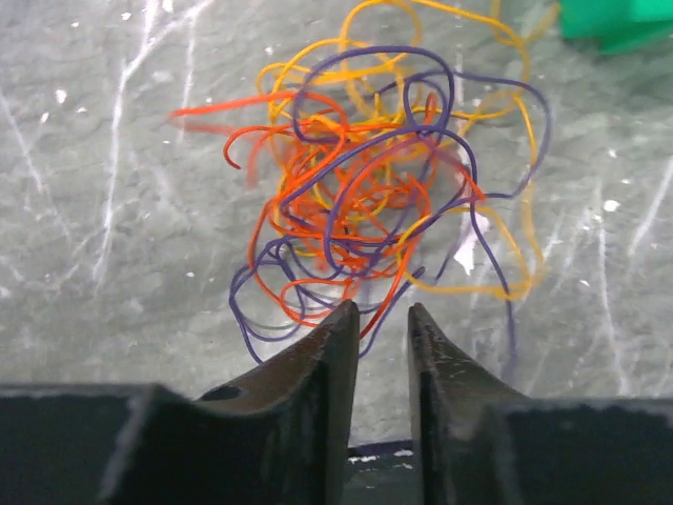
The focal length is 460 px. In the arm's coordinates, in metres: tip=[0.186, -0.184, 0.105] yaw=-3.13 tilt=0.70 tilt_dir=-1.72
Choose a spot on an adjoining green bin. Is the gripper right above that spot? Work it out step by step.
Adjoining green bin: pixel (627, 23)
Where the gripper would land: (366, 251)
Offset right in the image ≈ 0.094 m
Offset up in the image ≈ 0.100 m
Image right, in the arm's axes = (cos(yaw), sin(yaw)) = (cos(-3.13), sin(-3.13)) = (-1.000, -0.012)
Image up, in the arm's axes = (-sin(yaw), cos(yaw)) = (0.012, -1.000)
Move = offset right × image right + offset up × image up = 0.094 × (-1.000, -0.012) + 0.100 × (0.012, -1.000) = (-0.093, -0.101) m
Goal = tip + move = (0.186, -0.184) + (-0.093, -0.101) = (0.093, -0.285) m
Length of the move = √((-0.093)² + (-0.101)²) = 0.137 m
Lined up (within 0.02 m)? 0.137 ≥ 0.02, so no
